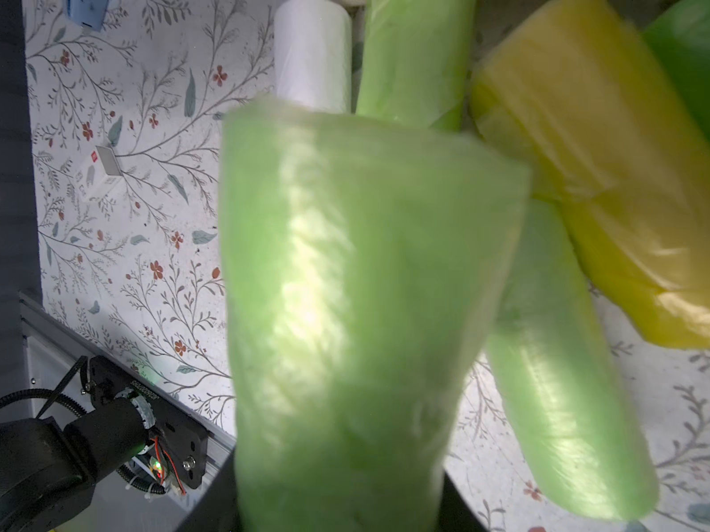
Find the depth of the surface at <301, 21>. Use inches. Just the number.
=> 5.9
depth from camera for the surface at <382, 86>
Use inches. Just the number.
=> 5.6
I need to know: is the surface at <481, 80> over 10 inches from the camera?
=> no
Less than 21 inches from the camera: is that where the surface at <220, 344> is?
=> yes
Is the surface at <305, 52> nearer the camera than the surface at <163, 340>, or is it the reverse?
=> surface at <305, 52>
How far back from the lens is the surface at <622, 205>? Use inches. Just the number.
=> 4.6
